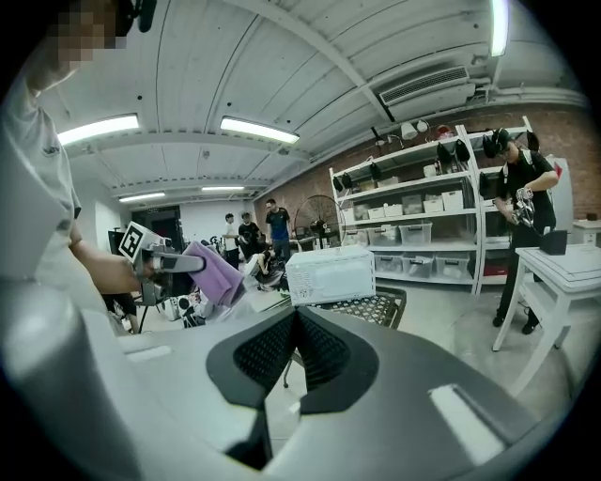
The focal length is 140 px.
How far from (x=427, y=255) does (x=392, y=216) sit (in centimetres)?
72.0

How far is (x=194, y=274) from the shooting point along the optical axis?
221 millimetres

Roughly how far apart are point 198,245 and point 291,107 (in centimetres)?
244.2

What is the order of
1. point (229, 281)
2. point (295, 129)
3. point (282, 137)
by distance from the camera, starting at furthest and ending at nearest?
1. point (295, 129)
2. point (282, 137)
3. point (229, 281)

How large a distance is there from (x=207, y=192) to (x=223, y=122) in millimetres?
3553

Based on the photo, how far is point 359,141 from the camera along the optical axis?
2298 mm

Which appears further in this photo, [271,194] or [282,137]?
[271,194]

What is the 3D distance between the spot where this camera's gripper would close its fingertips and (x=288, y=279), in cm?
63.6

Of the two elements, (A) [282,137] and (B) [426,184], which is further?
(A) [282,137]

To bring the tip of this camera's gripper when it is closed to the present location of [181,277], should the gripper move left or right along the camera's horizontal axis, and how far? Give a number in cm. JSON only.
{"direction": "left", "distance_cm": 24.1}

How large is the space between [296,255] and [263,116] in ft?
7.294

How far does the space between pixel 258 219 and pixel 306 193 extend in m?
2.458

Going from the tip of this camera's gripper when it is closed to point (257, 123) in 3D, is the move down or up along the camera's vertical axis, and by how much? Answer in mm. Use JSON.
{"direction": "up", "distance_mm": 1557}

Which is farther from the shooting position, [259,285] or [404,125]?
[259,285]

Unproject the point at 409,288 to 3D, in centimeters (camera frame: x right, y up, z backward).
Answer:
(157.1, -71.4, -164.8)

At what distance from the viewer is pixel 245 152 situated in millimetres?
2782

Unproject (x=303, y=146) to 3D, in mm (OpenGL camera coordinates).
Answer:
(106, 2121, -2910)

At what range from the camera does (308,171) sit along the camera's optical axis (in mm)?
3523

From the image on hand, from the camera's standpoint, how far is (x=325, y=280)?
67.3cm

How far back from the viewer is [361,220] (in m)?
2.107

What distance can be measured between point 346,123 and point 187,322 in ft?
12.579

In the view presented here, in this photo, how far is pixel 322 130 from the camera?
92.04 inches

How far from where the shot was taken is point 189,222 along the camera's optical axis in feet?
13.987

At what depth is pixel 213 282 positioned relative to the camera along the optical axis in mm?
217

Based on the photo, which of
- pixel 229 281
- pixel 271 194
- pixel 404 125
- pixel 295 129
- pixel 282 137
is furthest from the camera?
pixel 271 194

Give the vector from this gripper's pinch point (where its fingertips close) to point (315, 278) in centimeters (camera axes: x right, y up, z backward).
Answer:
(9.2, -15.0, -59.5)

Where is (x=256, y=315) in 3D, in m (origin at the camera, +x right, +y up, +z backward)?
(-0.029, -0.053, -0.090)
